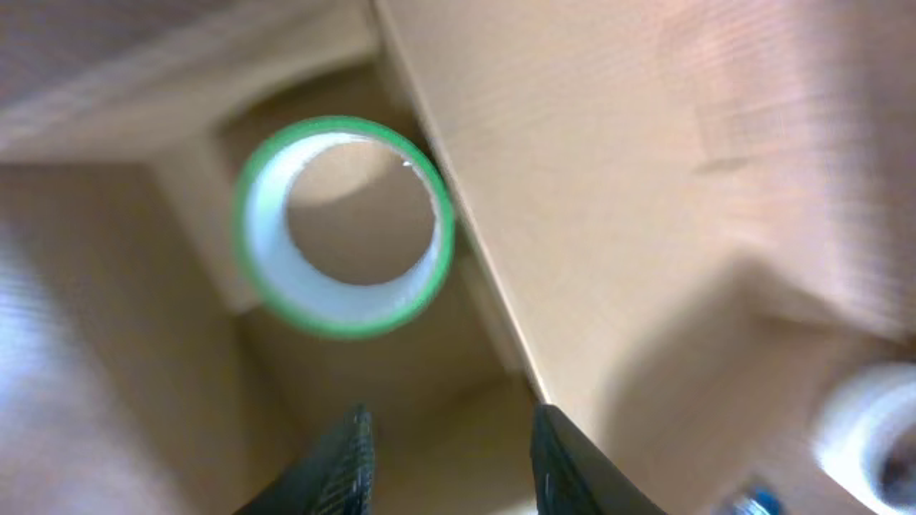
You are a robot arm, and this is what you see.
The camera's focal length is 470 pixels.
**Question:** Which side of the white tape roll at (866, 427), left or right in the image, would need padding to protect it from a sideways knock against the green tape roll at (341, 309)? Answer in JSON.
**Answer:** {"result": "left"}

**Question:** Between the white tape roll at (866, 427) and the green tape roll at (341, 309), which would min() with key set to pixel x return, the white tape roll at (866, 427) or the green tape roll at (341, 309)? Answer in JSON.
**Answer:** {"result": "the green tape roll"}

